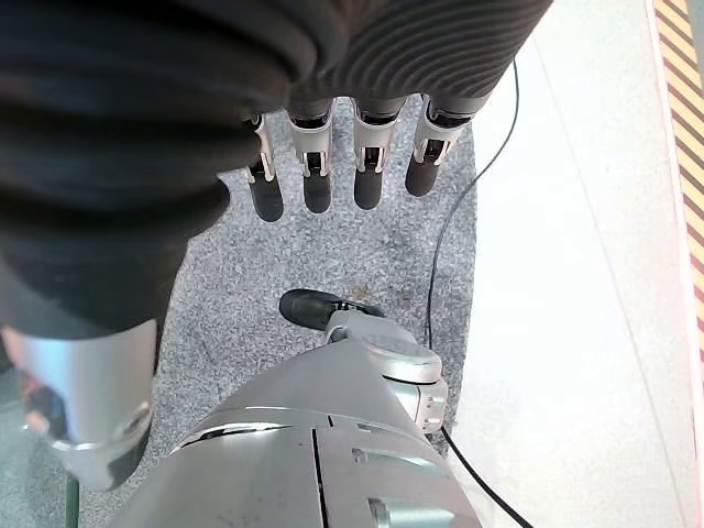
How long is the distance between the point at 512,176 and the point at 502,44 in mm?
714

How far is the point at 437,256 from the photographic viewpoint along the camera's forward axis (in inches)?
26.49

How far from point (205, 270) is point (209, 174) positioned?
0.632m

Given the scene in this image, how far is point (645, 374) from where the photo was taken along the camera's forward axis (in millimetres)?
657

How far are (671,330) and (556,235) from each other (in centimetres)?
27.7

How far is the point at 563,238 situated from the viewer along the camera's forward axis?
688 mm

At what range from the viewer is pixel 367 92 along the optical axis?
0.102 metres

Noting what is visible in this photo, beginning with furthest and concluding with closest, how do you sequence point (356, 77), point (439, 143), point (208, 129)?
point (439, 143) > point (356, 77) > point (208, 129)

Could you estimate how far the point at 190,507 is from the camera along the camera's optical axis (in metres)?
0.087

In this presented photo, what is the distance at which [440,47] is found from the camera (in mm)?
84

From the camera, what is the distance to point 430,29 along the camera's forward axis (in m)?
0.077

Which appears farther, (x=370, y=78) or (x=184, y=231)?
(x=370, y=78)

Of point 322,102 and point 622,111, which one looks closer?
point 322,102

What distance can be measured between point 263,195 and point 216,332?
512 mm

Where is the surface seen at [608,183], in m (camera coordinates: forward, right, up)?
(0.709, 0.557, 0.203)

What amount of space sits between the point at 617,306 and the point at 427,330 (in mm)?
369

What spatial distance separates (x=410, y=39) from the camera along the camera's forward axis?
0.080 m

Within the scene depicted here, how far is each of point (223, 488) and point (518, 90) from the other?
89.2 centimetres

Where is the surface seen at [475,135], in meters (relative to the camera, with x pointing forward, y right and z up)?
(0.715, 0.289, 0.301)

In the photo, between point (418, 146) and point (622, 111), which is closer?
point (418, 146)

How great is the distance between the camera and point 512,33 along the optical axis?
0.272 feet

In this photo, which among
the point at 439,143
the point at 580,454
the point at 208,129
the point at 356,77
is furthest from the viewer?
the point at 580,454

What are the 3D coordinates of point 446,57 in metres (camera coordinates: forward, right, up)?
(0.088, 0.028, 0.057)
